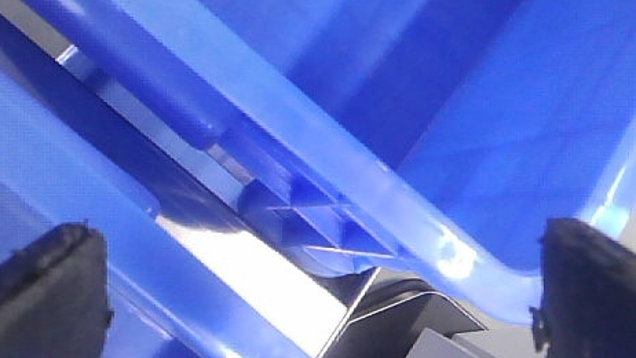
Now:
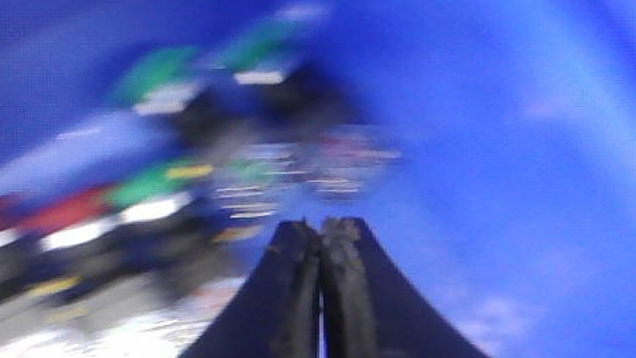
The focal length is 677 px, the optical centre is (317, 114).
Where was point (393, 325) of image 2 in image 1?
on the gripper
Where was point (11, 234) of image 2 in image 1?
out of view
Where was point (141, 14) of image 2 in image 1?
out of view
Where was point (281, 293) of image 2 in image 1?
on the gripper
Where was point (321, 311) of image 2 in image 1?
on the gripper
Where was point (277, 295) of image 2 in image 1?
on the gripper
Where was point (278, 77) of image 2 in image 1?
out of view
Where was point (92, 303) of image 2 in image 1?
out of view
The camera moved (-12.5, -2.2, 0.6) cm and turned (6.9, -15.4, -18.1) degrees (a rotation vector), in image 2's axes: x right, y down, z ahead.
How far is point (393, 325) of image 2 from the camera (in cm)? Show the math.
Match in image 1: it moves with the camera, so can't triangulate
Depth: about 7.9 cm
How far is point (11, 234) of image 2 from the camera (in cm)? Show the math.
Match in image 1: out of view, so can't triangulate
Depth: about 26.7 cm
